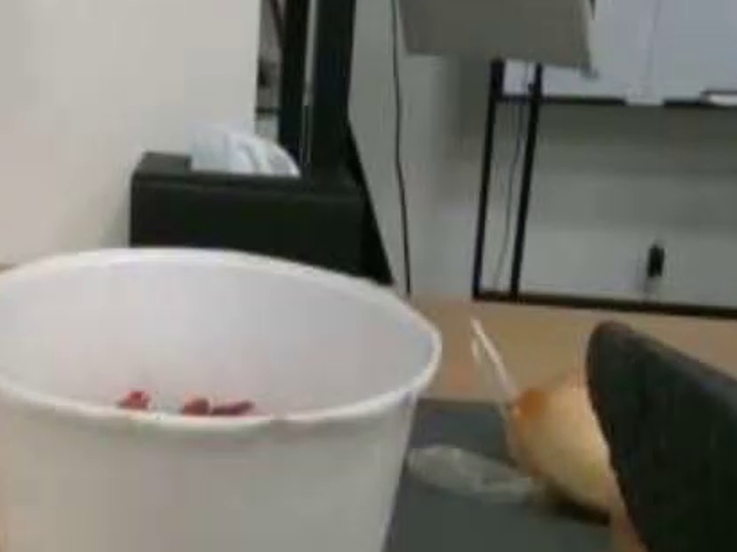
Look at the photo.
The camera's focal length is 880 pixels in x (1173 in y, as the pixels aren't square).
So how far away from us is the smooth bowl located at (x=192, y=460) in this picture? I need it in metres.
0.313 m
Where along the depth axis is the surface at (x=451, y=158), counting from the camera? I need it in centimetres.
311.7 cm
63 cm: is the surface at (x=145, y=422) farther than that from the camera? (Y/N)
N
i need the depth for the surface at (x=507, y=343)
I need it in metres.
0.797 m
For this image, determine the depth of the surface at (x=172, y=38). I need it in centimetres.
82.9 cm
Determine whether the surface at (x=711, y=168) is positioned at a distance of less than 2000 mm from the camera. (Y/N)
N
